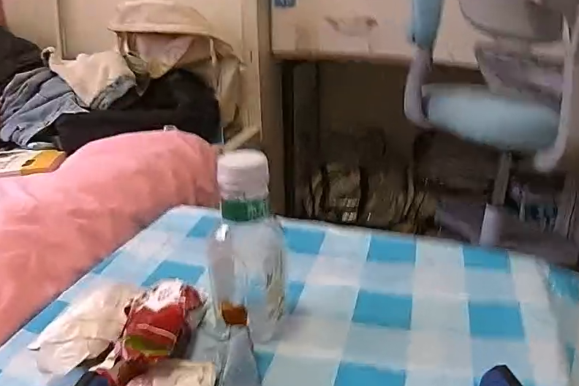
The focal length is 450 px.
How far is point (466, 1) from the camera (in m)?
0.639
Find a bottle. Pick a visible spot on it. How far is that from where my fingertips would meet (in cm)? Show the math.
Where the fingertips would meet: at (298, 374), depth ≈ 12.9 cm
Bottle: at (244, 251), depth ≈ 35.5 cm
Ahead = object depth − fingertip depth = 35.5 − 12.9 = 22.6 cm
Right of the fingertips ≈ -4.1 cm
Down from the fingertips ≈ -3.5 cm
Distance = √(ahead² + right² + down²) = √(22.6² + (-4.1)² + (-3.5)²) = 23.2 cm
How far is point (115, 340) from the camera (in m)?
0.360
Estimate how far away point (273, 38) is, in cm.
107.6
